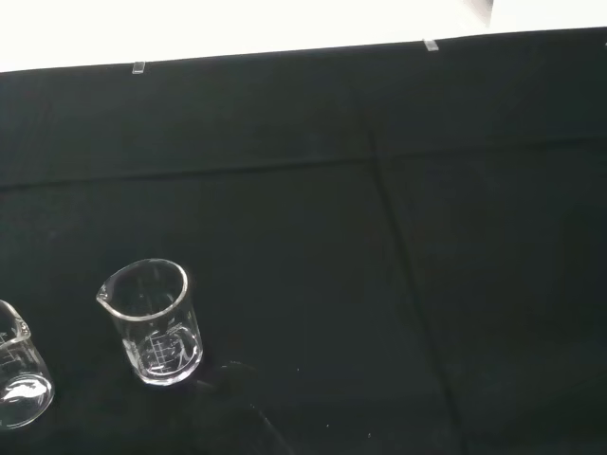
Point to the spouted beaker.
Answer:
(152, 320)

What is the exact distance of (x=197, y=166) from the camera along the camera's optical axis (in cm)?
76.6

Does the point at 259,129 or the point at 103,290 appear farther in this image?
the point at 259,129

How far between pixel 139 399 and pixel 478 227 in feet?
1.309

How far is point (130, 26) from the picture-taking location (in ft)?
3.593

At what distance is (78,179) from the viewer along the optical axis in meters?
0.753

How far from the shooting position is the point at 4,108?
89.6 centimetres

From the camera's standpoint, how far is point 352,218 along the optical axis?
675mm

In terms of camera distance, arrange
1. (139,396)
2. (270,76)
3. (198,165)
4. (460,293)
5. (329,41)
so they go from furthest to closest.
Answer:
(329,41) → (270,76) → (198,165) → (460,293) → (139,396)

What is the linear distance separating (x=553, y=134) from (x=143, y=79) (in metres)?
0.631

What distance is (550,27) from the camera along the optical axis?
111.5 cm

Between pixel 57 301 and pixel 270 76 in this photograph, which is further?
pixel 270 76

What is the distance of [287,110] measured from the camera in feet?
2.825

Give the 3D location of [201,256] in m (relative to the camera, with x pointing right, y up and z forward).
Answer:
(-0.115, -0.030, 0.639)

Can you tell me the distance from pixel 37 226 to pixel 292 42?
1.967ft

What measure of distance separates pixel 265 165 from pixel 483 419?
1.377 feet

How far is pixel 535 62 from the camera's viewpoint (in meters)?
0.942

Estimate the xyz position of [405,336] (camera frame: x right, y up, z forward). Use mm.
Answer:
(94, -101, 548)
